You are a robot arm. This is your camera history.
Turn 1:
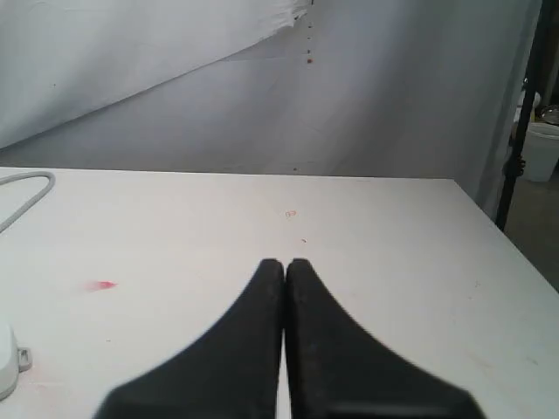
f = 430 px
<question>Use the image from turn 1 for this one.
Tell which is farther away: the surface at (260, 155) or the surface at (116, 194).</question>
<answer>the surface at (260, 155)</answer>
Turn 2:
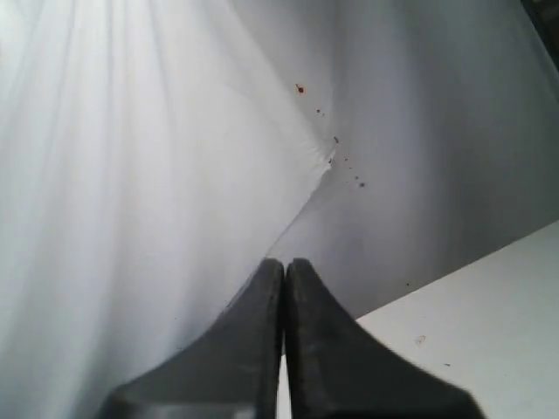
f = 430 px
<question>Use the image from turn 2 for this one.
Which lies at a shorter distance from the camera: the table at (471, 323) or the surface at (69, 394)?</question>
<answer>the table at (471, 323)</answer>
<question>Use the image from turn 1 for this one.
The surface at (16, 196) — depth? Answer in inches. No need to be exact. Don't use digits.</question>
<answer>twenty-three inches</answer>
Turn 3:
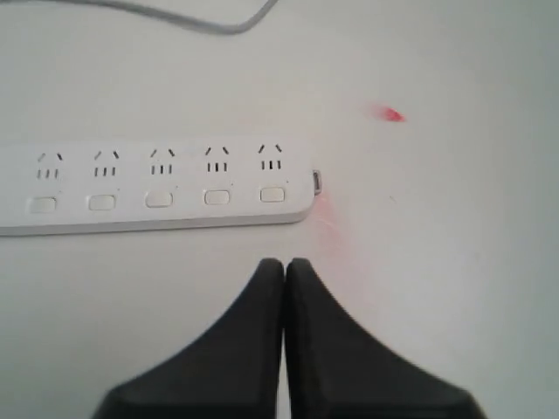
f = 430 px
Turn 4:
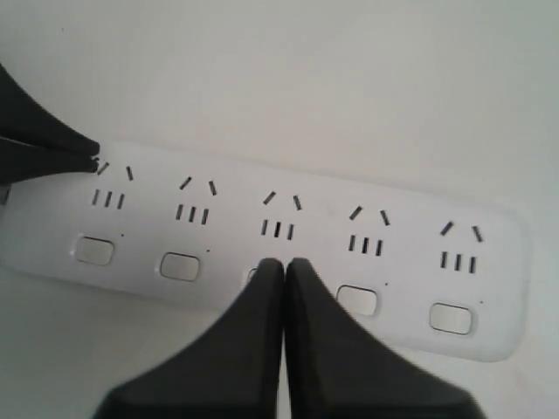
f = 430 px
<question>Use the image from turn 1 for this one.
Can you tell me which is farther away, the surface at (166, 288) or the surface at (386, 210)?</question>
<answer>the surface at (386, 210)</answer>
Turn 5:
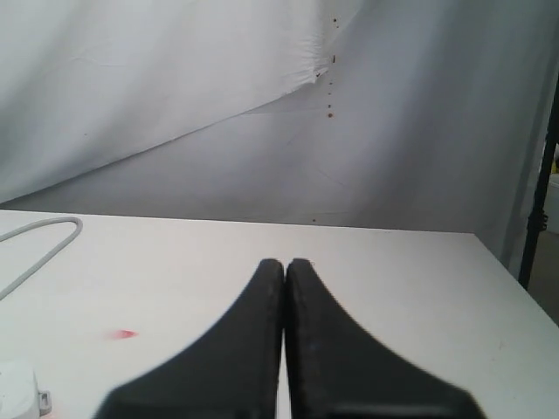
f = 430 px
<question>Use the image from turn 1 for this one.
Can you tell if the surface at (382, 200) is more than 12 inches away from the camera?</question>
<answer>yes</answer>
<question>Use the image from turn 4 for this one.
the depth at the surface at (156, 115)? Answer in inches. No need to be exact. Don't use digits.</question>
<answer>nine inches</answer>
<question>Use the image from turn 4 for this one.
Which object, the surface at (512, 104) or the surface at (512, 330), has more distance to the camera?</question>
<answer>the surface at (512, 104)</answer>
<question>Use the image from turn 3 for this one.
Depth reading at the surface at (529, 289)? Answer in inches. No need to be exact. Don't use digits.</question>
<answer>thirteen inches</answer>
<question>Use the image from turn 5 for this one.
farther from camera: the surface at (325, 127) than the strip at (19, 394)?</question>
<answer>yes</answer>
